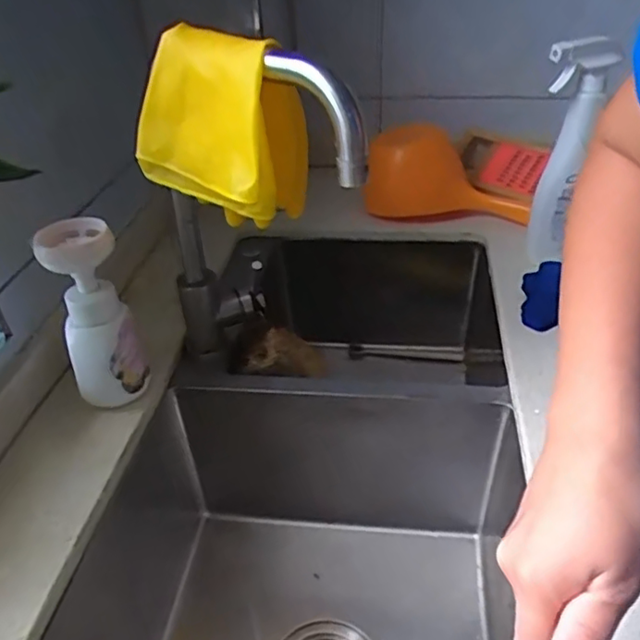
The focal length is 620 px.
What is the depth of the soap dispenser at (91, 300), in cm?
57.5
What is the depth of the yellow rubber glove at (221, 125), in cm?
49.3
